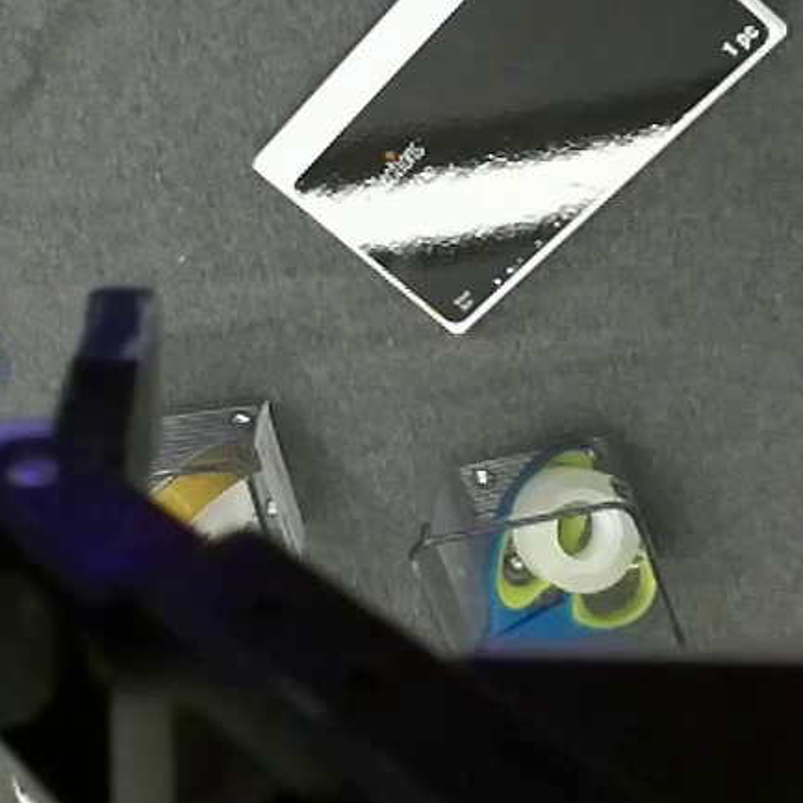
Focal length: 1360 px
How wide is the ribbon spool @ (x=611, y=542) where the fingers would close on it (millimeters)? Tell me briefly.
The ribbon spool @ (x=611, y=542): about 52 millimetres.

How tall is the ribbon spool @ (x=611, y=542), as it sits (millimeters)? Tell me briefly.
Its top is 58 millimetres up.

